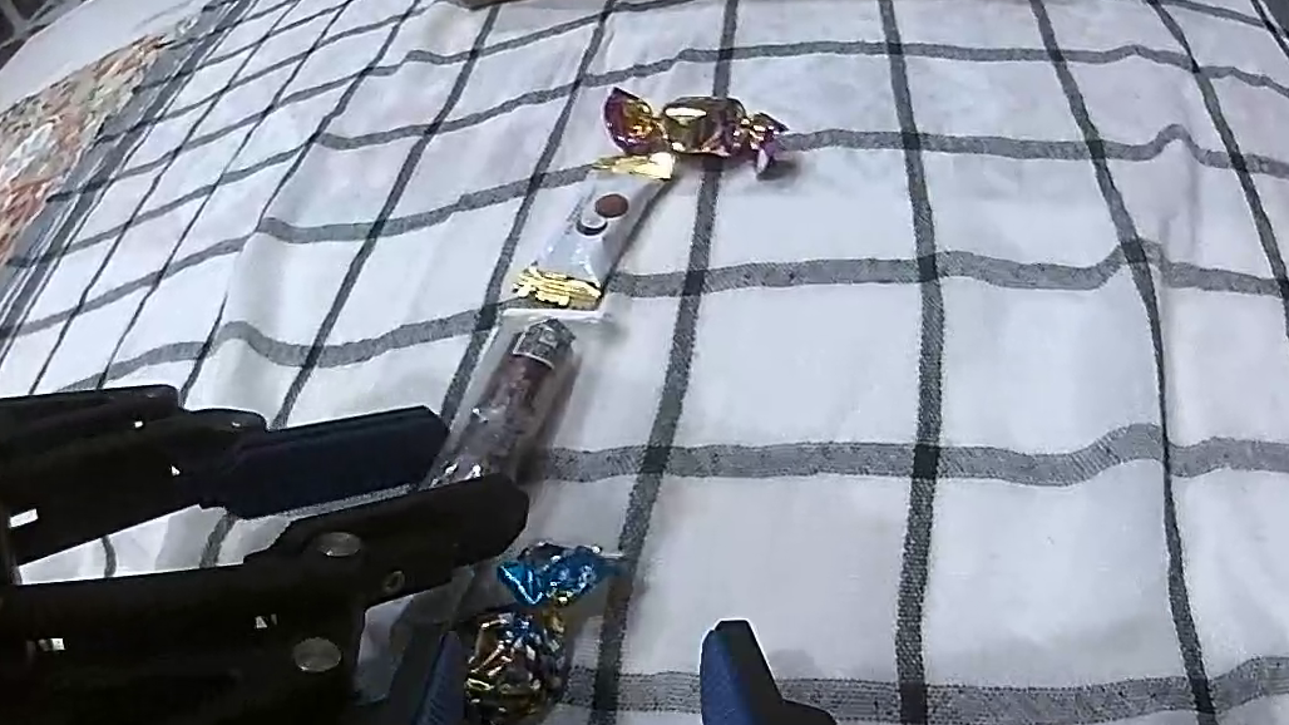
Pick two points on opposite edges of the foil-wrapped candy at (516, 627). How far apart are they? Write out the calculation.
Real size ~ 1.9 cm
Edges: (484, 612), (569, 652)
Size in the image = sqrt((569 - 484)**2 + (652 - 612)**2) = 94 px
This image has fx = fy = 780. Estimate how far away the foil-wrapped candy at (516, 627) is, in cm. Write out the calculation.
Distance = focal length * real size / size in the image = 780 * 1.9 / 94 = 15.8 cm
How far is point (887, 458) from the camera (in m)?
0.159
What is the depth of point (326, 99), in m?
0.322
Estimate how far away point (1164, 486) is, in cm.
13.1
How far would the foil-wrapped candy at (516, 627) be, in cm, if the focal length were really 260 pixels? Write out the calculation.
Distance = focal length * real size / size in the image = 260 * 1.9 / 94 = 5.3 cm
